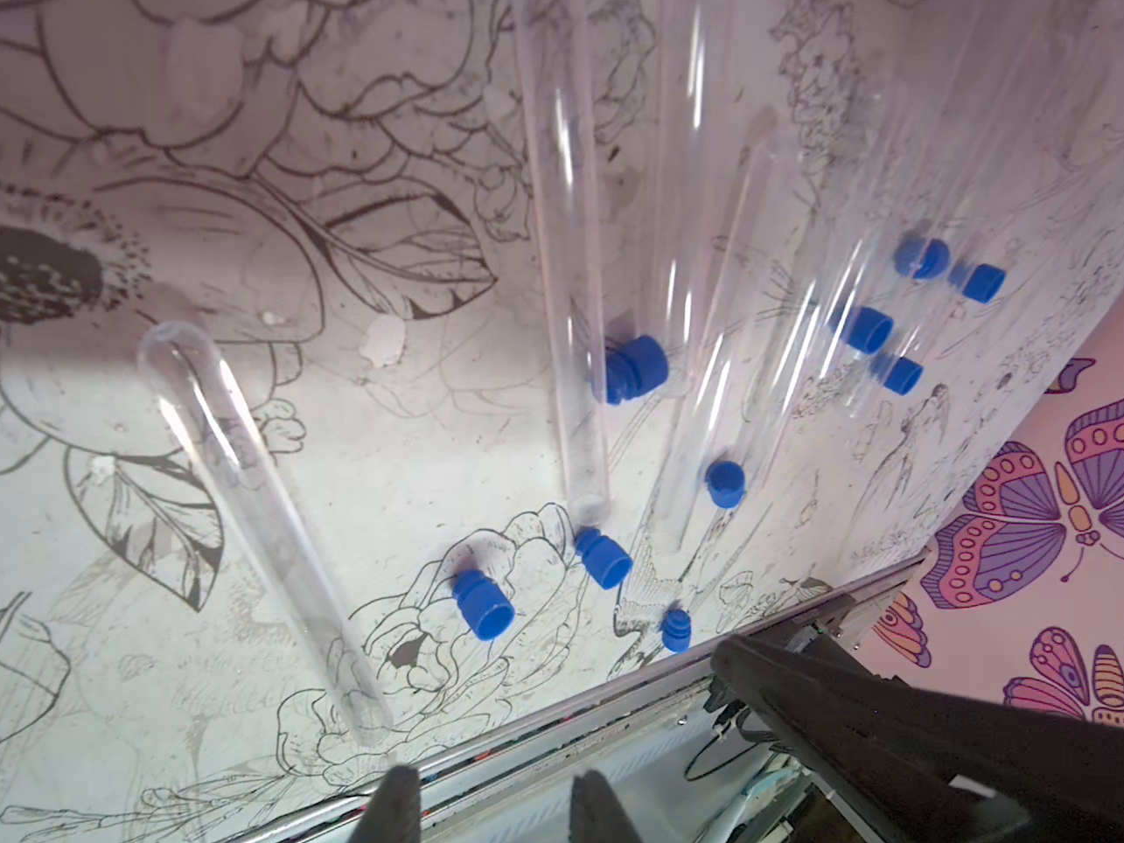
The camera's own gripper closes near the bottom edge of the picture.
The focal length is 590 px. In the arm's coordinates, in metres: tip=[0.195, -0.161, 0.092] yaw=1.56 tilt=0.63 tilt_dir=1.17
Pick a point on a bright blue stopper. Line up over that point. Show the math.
Bright blue stopper: pixel (485, 605)
Where the gripper would land: (314, 495)
Error right in the picture ≈ 0.040 m
Error up in the picture ≈ -0.054 m
Picture right, in the arm's axes = (cos(yaw), sin(yaw)) = (cos(1.56), sin(1.56)) = (0.011, 1.000)
Picture up, in the arm's axes = (-sin(yaw), cos(yaw)) = (-1.000, 0.011)
Move = error right · picture right + error up · picture up = 0.040 · (0.011, 1.000) + (-0.054) · (-1.000, 0.011) = (0.054, 0.039) m
Target = tip + move = (0.195, -0.161) + (0.054, 0.039) = (0.249, -0.122) m
Length of the move = √(0.054² + 0.039²) = 0.067 m
Already lined up (within 0.02 m)? 0.067 ≥ 0.02, so no
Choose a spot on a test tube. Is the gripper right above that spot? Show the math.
Test tube: pixel (181, 365)
Where the gripper would land: (314, 495)
Error right in the picture ≈ -0.018 m
Error up in the picture ≈ 0.042 m
Picture right, in the arm's axes = (cos(yaw), sin(yaw)) = (cos(1.56), sin(1.56)) = (0.011, 1.000)
Picture up, in the arm's axes = (-sin(yaw), cos(yaw)) = (-1.000, 0.011)
Move = error right · picture right + error up · picture up = -0.018 · (0.011, 1.000) + 0.042 · (-1.000, 0.011) = (-0.042, -0.018) m
Target = tip + move = (0.195, -0.161) + (-0.042, -0.018) = (0.153, -0.179) m
Length of the move = √((-0.042)² + (-0.018)²) = 0.046 m
Lined up (within 0.02 m)? 0.046 ≥ 0.02, so no
